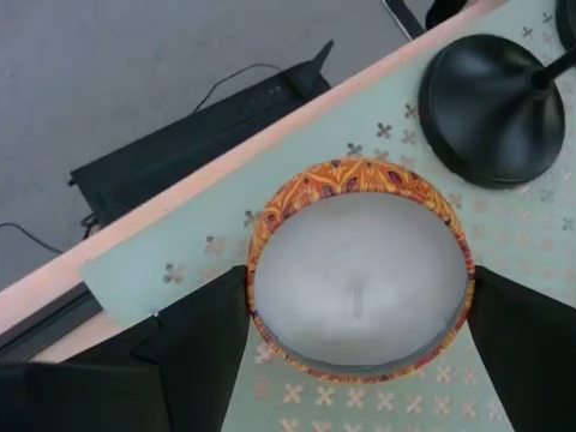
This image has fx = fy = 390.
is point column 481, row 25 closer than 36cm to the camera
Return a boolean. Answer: true
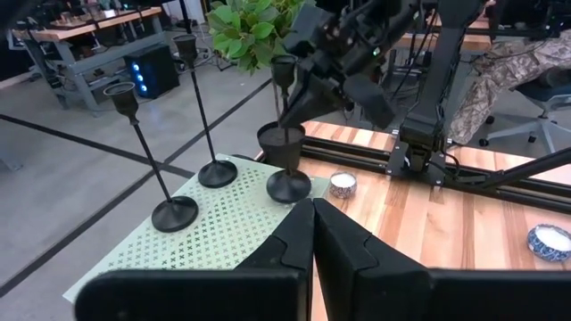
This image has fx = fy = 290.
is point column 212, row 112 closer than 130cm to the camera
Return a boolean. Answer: false
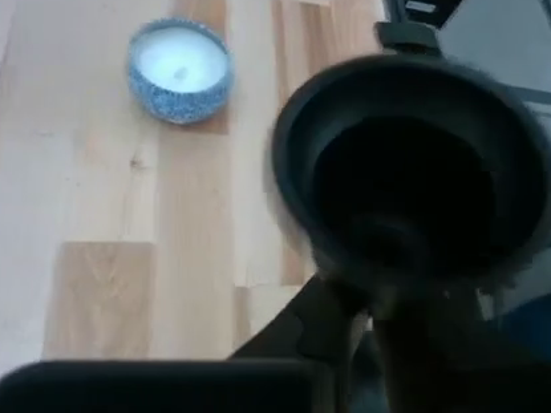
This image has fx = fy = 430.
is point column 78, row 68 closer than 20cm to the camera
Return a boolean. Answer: false
